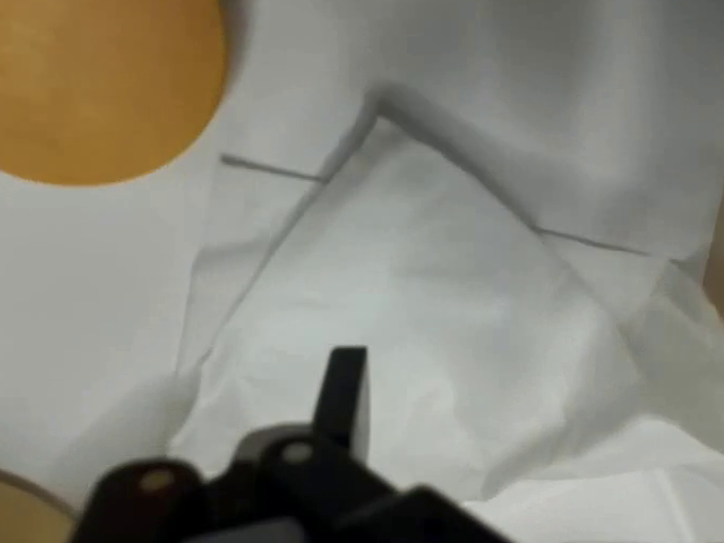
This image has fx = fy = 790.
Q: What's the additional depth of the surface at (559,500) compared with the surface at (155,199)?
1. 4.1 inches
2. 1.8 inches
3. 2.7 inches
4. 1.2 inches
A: 3
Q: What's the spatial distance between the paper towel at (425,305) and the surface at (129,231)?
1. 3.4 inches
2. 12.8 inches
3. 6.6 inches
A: 1
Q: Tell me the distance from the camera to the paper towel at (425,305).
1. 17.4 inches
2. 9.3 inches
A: 2
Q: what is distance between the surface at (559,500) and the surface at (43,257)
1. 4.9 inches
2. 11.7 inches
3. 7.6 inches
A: 3
